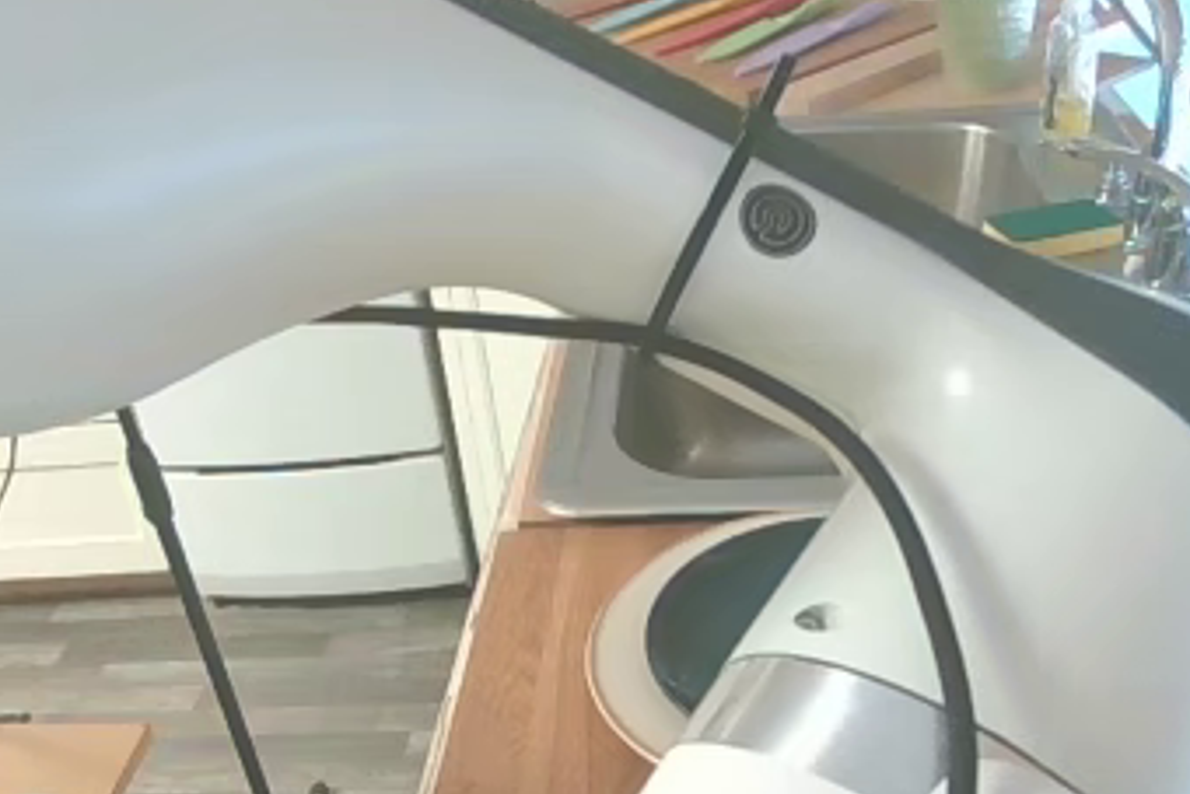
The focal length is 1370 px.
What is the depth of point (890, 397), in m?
0.269
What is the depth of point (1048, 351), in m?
0.251
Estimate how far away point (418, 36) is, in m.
0.250
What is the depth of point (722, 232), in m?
0.259
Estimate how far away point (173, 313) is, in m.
0.252
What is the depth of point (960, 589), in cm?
22.7
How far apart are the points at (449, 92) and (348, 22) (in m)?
0.021
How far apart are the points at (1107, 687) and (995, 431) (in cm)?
5.2
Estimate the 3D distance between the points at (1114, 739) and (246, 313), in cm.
17.5
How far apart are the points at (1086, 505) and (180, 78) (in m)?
0.168
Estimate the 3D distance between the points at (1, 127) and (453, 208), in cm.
8.4
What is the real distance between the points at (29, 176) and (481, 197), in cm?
8.3
